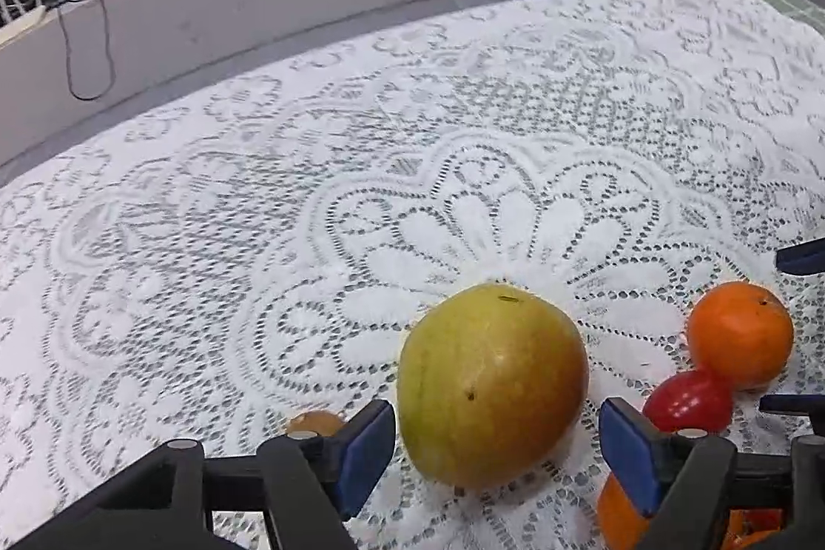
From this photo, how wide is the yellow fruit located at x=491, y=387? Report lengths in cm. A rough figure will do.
6 centimetres
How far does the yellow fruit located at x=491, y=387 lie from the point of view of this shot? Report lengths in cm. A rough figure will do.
16 centimetres
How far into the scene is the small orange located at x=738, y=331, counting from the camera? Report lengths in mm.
192 millimetres
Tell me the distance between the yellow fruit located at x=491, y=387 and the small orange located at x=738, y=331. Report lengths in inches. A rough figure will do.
4 inches
